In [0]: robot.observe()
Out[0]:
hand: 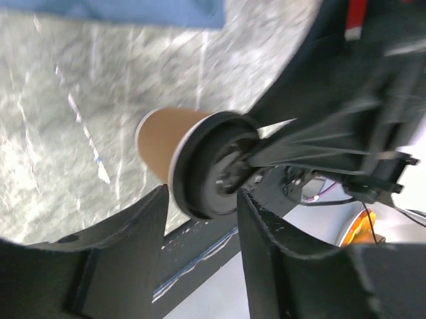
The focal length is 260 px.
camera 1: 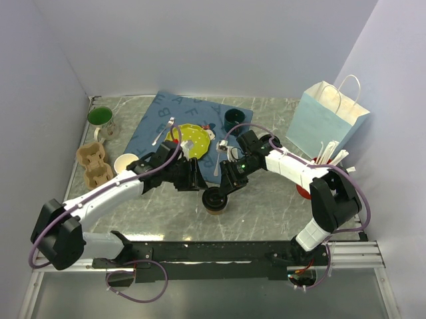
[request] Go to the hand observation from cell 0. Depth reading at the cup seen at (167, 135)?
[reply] 0.196 m
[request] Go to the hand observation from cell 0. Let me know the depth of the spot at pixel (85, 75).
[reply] 0.203 m
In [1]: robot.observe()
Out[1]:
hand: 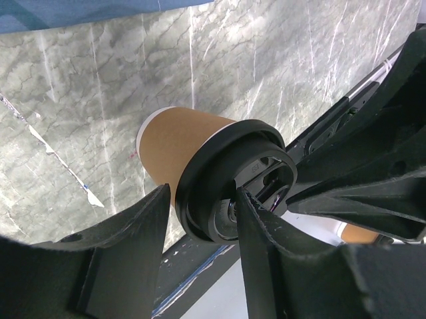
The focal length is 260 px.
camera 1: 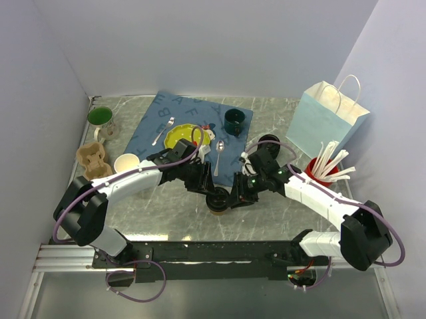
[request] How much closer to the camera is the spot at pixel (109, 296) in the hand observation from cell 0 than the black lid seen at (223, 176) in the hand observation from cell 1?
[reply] 0.072 m
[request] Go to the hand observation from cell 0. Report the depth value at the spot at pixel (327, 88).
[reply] 0.184 m
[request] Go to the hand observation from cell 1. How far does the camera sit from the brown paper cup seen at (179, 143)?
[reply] 0.162 m
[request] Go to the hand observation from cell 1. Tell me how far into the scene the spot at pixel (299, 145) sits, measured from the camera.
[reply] 0.378 m
